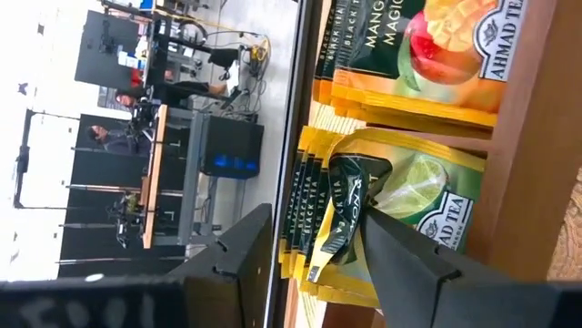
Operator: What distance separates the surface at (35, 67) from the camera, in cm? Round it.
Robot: roughly 326 centimetres
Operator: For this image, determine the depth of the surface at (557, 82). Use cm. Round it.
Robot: roughly 10 centimetres
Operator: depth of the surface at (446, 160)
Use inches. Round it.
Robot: roughly 4 inches
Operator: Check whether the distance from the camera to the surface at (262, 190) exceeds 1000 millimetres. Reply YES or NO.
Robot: YES
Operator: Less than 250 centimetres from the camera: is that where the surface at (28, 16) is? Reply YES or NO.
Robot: NO
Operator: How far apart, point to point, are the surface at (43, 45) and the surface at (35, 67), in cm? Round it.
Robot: roughly 27 centimetres
